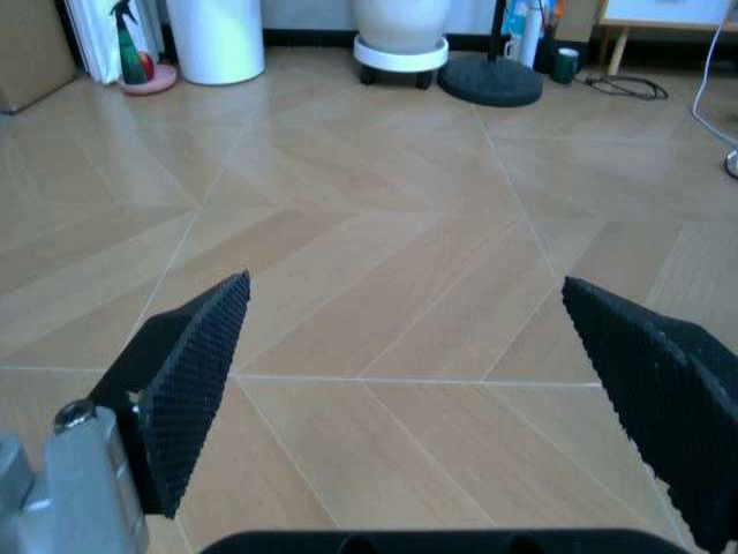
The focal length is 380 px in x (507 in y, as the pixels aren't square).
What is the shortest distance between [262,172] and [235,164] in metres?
0.089

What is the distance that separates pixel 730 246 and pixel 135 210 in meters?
1.405

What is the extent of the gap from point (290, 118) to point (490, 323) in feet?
2.967

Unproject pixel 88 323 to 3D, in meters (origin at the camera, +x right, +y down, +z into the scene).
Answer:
(-0.500, 0.062, 0.660)

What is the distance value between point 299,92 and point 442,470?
4.059 feet

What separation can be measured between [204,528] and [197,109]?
117.4 cm

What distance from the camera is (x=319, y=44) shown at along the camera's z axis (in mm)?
1889

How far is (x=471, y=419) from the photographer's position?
558 mm

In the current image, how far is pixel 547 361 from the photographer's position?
63.0 cm

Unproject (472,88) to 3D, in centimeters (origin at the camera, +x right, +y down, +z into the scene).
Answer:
(39.7, -53.6, 140.3)

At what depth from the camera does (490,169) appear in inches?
42.18

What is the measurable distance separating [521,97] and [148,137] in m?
1.295

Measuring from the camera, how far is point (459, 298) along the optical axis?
72.5 centimetres

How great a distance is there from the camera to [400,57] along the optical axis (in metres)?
1.409

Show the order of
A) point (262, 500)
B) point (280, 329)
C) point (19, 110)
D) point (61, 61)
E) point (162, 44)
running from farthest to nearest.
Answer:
1. point (162, 44)
2. point (61, 61)
3. point (19, 110)
4. point (280, 329)
5. point (262, 500)

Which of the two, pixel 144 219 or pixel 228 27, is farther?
pixel 228 27

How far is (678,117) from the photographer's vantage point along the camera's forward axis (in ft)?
4.441

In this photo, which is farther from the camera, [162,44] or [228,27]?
[162,44]

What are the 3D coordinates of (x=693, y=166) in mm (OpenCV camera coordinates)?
(977, -248, 1103)

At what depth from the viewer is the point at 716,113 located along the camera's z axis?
4.537ft

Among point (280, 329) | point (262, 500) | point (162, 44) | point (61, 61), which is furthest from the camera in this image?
point (162, 44)

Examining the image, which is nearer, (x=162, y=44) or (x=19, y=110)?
(x=19, y=110)

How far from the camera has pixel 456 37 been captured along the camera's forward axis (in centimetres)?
187.6
